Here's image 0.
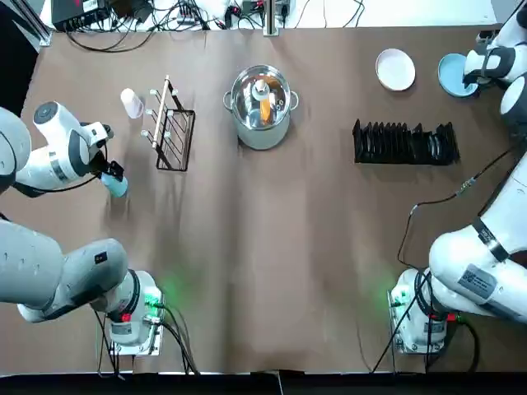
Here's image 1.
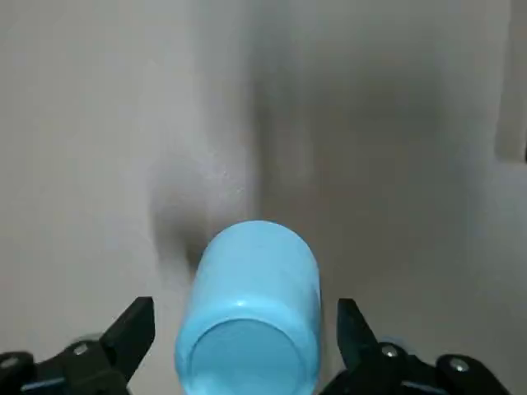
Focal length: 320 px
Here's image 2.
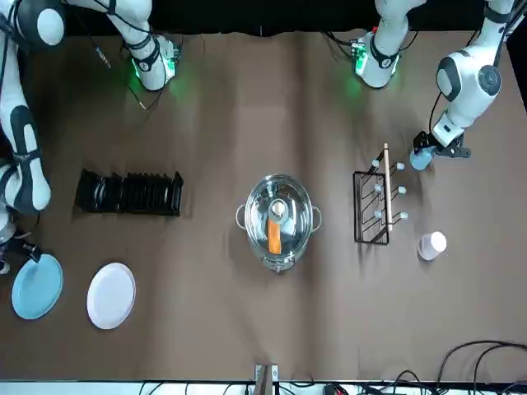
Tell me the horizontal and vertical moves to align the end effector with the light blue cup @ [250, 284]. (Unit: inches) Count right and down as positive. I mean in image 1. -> +0.1, -0.9
